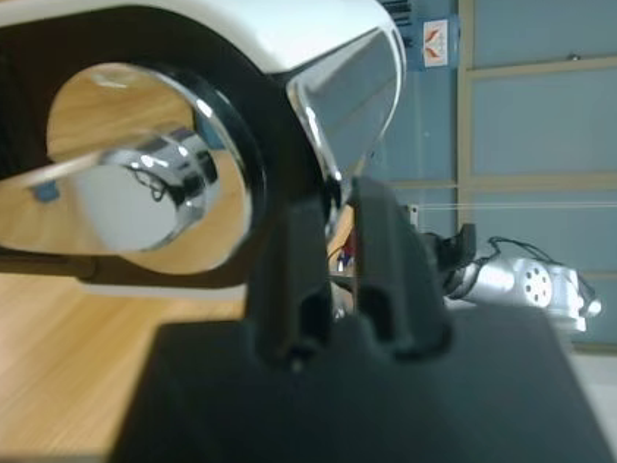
Q1. Would point column 608, row 362 be more than 7.1m from the camera in this shot? Write 1 for yes and 0 for no.
A1. 0

Q2. Find the depth of point column 309, row 142. Use a full sentence.
A2. Point column 309, row 142 sits 0.117m from the camera.

Q3. What's the length of the vector from point column 107, row 166 to point column 138, row 220? Use a full sentence.
A3. A straight line from point column 107, row 166 to point column 138, row 220 would be 0.015m long.

Q4. i need the depth for point column 107, row 166
Use a full sentence.
A4. The distance between the lens and point column 107, row 166 is 0.108m.

Q5. Is point column 94, row 90 less than 0.09m away from where the picture was taken? Write 1 for yes and 0 for no.
A5. 0

Q6. depth from camera for point column 534, row 91
Use a full sentence.
A6. Along the camera's viewing axis, point column 534, row 91 is 2.297m out.

Q7. For this image, determine the depth of point column 138, row 220. Use a full sentence.
A7. Point column 138, row 220 lies at roughly 0.115m from the camera.

Q8. Find the depth of point column 466, row 157. Use a full sentence.
A8. Point column 466, row 157 is at a depth of 2.568m.

